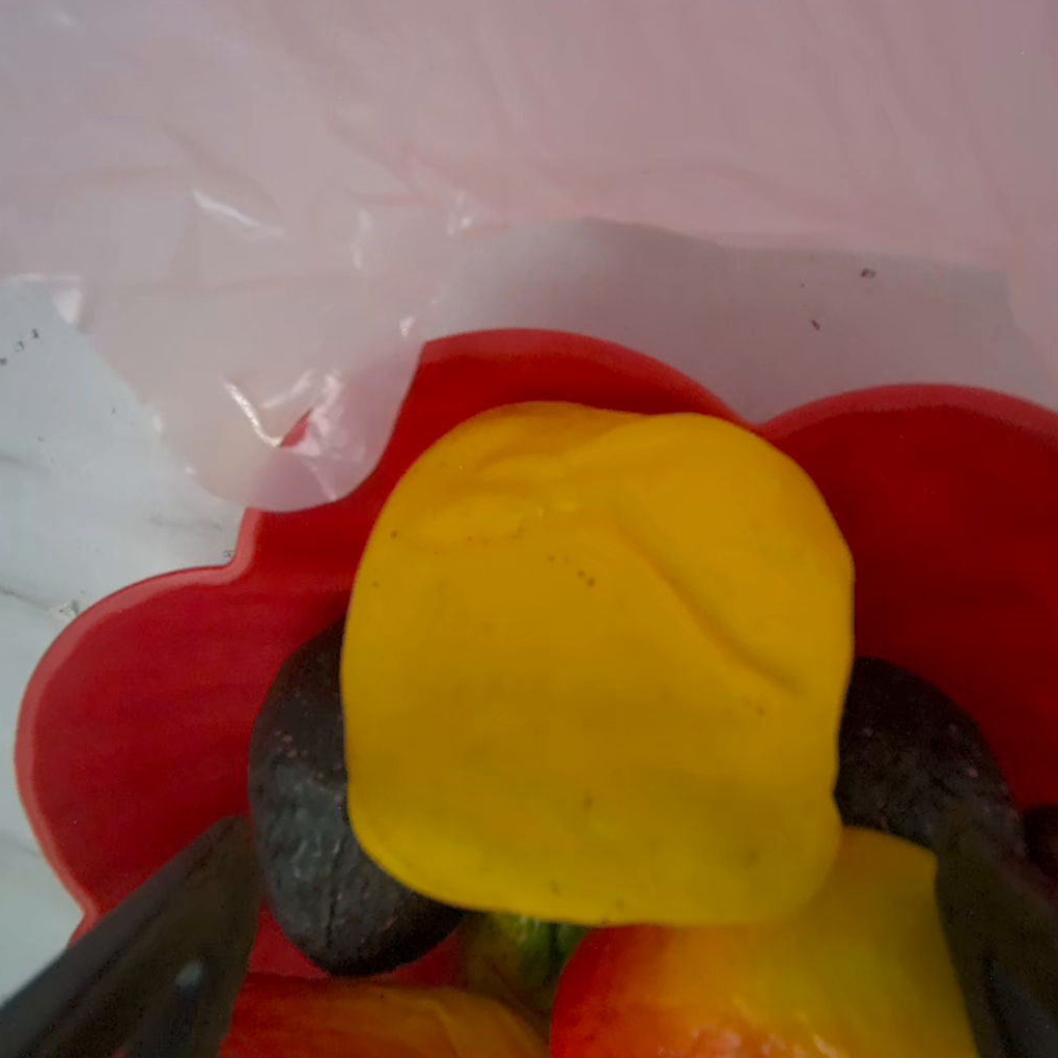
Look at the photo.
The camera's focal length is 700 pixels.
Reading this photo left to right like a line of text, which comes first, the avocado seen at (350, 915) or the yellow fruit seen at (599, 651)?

the avocado

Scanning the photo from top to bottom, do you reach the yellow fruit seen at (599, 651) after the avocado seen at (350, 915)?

no

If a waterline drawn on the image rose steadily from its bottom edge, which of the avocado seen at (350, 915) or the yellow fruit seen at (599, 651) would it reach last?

the yellow fruit

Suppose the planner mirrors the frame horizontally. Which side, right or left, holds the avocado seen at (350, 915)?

right

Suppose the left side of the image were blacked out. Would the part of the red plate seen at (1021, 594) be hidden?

no

